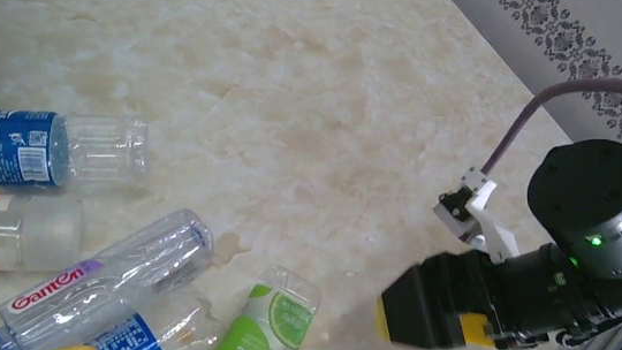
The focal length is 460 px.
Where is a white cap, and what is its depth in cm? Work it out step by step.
Pixel: (53, 220)
Endpoints: (50, 269), (54, 197)
Apparent size = sqrt((54 - 50)**2 + (269 - 197)**2) = 72 px
Real size ~ 5.6 cm
Depth = focal length * real size / apparent size = 460 * 5.6 / 72 = 35.8 cm
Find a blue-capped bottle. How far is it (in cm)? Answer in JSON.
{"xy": [28, 149], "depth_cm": 34.8}
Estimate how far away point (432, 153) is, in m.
0.594
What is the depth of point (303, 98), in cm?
55.8
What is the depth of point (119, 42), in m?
0.498
